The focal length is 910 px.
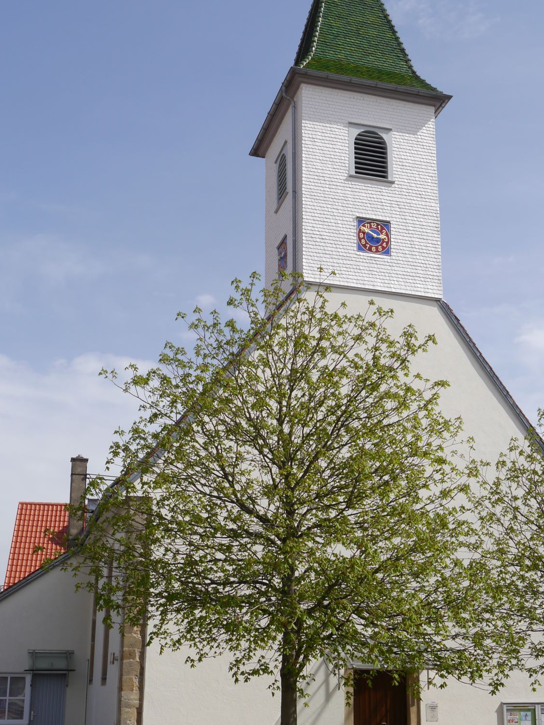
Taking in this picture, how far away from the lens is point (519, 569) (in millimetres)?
15061

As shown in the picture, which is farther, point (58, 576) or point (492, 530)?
point (58, 576)

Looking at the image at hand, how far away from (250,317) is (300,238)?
7572 mm

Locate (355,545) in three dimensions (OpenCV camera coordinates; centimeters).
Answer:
(118, 259, 1274)

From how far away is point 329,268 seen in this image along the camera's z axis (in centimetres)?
2132

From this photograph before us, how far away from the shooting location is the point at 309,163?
73.8ft

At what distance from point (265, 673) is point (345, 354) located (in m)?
4.95

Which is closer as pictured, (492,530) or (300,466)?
(300,466)

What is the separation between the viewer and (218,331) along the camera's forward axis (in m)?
14.2

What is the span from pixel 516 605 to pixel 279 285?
6991 mm

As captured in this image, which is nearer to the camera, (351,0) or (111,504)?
(111,504)

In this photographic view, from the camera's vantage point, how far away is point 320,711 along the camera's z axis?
1735 centimetres

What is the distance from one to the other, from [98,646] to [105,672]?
96.6 inches

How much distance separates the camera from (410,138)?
78.4 ft

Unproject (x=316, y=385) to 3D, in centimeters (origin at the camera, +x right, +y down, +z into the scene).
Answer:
(66, 35, 1357)

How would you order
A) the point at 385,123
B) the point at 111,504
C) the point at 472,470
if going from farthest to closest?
the point at 385,123
the point at 472,470
the point at 111,504

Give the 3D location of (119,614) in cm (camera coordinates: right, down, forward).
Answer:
(-322, 534, 1930)

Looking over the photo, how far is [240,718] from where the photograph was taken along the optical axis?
16.9 metres

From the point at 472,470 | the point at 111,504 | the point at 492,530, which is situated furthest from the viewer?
the point at 492,530

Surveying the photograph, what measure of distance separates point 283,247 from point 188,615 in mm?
12327

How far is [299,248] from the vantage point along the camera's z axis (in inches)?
844

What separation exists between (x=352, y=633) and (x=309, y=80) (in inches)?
600

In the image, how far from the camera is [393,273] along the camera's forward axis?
70.9ft
